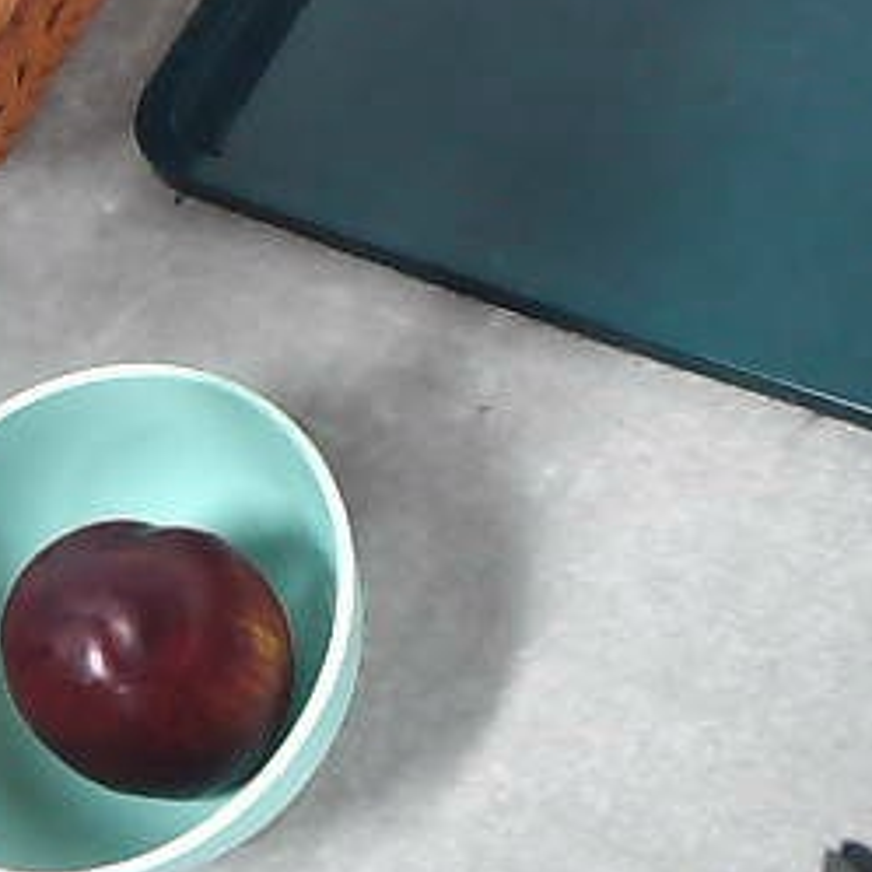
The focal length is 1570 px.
Moving the plum away from the photo's centre by pushing: which side is the pusher on, right or left?
=> right
Which would take more copies to span the length of a table: the dark green tray near x=730, y=75 or the plum?
=> the plum
Which would you need a bigger bag to carry, the dark green tray near x=730, y=75 or the plum?
=> the dark green tray
If the robot turned its wrist camera as little as possible so that the plum ended up dead centre, would it turn right or left?
=> left
